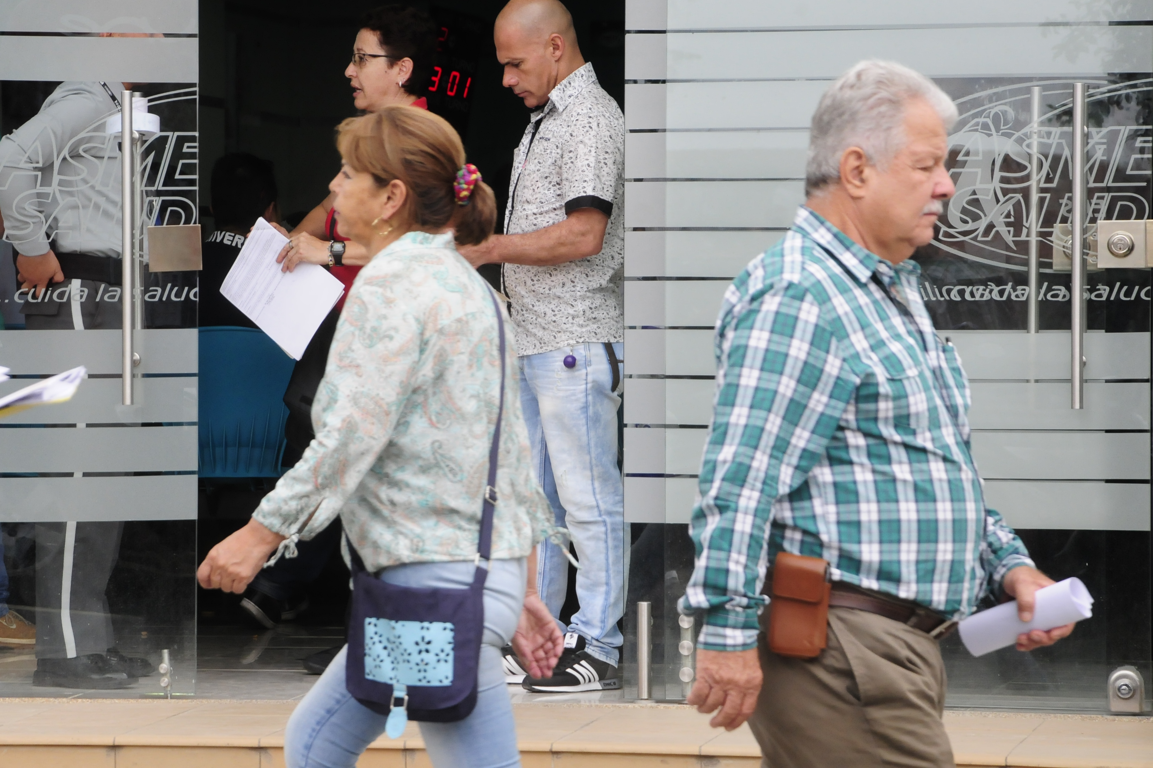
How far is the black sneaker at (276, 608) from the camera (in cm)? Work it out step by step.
Edges: (239, 601), (306, 611)
Physical span across the line of sight: about 18.5 cm
Apparent span = sqrt((306 - 239)^2 + (611 - 601)^2) = 68 px
Focal length: about 6540 px
Distance = focal length * physical span / apparent span = 6540 * 18.5 / 68 = 1779.3 cm
